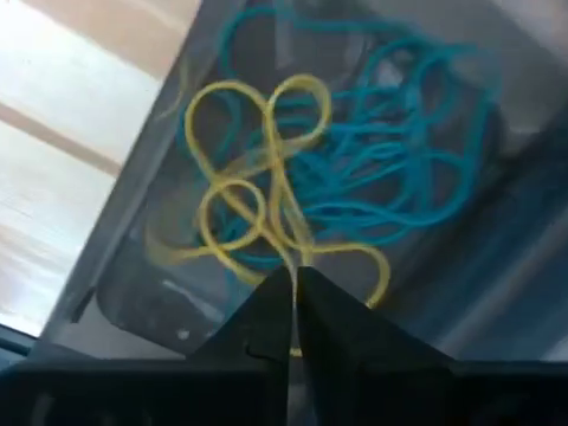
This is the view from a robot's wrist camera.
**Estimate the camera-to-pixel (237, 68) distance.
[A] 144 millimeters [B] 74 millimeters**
A

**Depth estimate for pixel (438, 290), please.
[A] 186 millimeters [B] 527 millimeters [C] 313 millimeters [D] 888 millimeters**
A

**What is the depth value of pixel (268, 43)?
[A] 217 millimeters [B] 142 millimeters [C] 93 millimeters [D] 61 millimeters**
B

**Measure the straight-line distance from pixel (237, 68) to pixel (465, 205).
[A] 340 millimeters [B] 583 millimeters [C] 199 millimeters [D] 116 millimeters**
D

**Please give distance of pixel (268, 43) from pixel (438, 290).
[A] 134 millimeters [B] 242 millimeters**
A

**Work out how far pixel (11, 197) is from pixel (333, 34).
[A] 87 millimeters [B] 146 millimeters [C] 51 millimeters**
B

